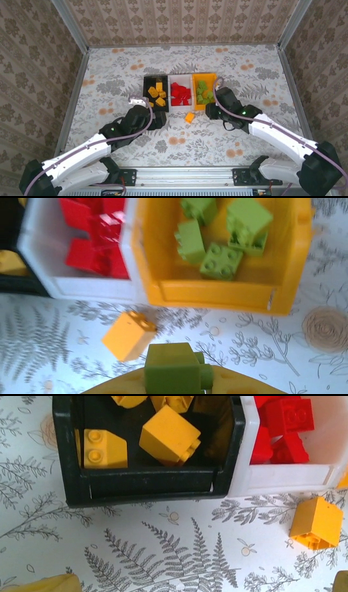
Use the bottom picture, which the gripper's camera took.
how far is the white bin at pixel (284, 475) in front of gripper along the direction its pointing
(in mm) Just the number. 137
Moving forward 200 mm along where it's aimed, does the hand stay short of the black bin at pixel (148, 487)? no
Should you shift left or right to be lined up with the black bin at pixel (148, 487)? left
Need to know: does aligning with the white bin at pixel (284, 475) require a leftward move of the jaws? no
